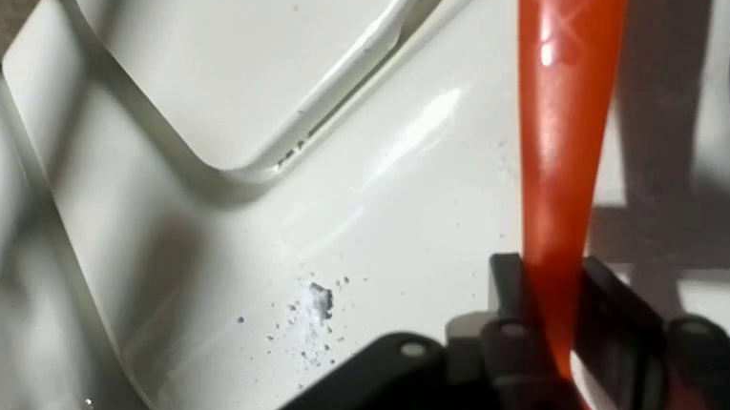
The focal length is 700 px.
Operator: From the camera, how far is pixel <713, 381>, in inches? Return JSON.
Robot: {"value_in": 3.9}
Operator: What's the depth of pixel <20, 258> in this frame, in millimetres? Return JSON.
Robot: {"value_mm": 311}
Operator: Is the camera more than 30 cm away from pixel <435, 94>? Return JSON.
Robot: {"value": false}
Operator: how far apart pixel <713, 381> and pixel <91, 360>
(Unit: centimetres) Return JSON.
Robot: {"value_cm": 25.5}
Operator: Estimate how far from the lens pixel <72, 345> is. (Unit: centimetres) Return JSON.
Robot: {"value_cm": 29.6}
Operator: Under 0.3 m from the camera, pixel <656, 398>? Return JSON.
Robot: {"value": true}
